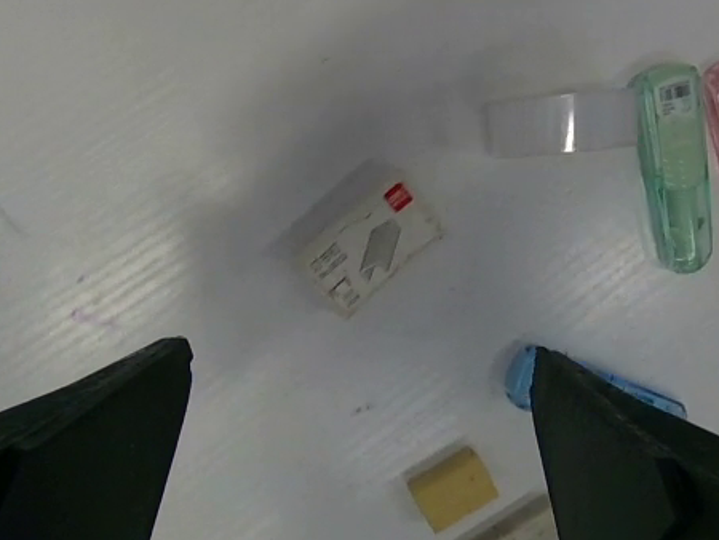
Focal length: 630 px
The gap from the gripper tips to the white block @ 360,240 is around 87 millimetres.
